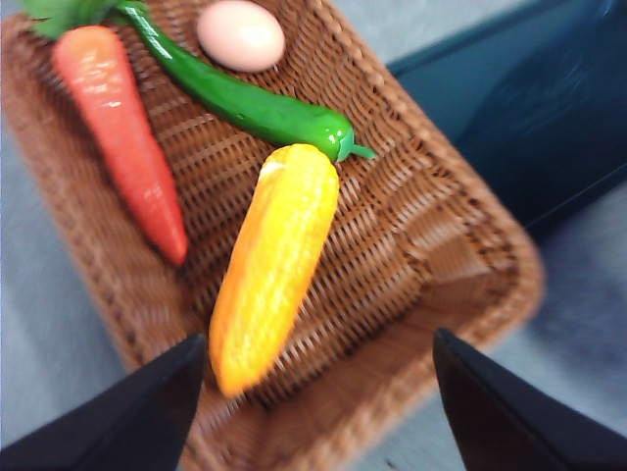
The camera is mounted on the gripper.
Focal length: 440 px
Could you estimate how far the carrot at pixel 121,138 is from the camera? approx. 25.2 centimeters
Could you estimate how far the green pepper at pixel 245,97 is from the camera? approx. 28.4 centimeters
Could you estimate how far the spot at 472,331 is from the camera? approx. 21.5 centimeters
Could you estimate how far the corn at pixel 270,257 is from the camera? approx. 23.0 centimeters
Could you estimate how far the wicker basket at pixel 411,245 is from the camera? approx. 27.9 centimeters
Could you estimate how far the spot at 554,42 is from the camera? approx. 36.5 centimeters
